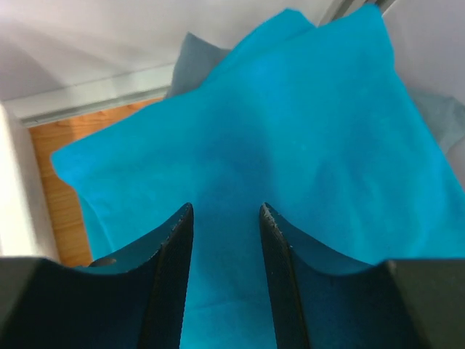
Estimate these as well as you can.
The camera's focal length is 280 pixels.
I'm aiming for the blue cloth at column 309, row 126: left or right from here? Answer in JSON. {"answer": "right"}
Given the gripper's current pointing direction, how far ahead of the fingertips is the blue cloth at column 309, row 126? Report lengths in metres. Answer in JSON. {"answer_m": 0.036}
